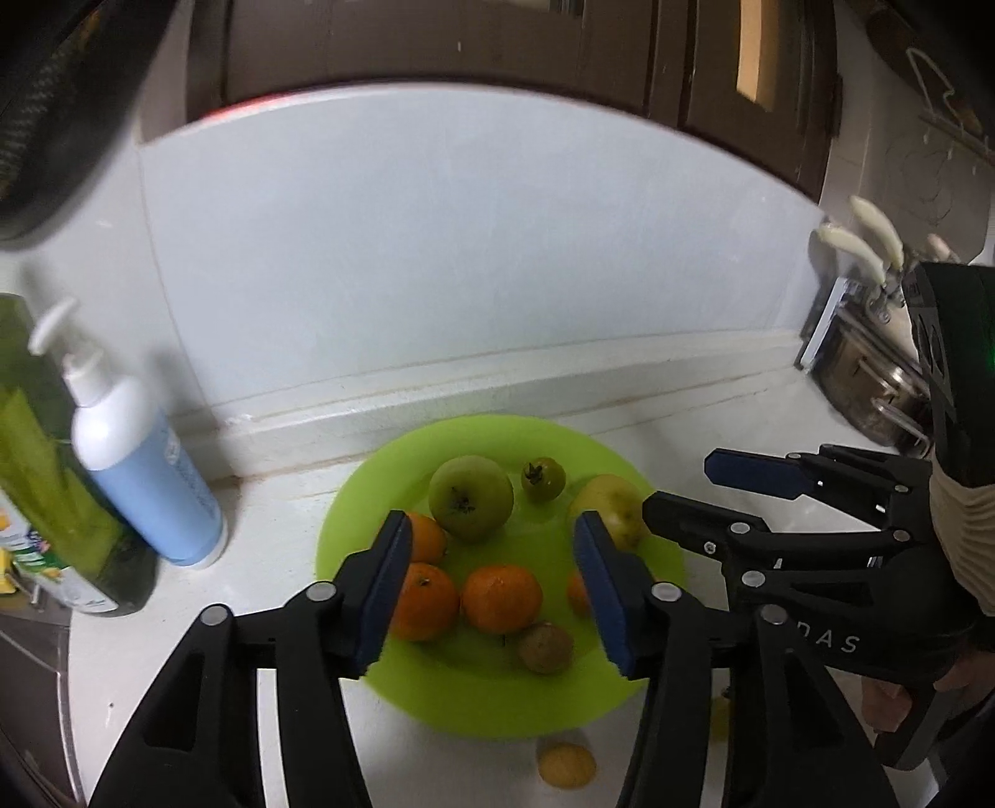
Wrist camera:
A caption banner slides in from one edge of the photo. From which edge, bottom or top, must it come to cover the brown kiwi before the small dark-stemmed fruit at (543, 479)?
bottom

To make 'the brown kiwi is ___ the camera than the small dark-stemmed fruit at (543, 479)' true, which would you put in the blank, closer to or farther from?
closer to

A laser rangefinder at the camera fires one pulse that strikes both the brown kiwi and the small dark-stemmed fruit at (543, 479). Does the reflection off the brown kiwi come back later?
no

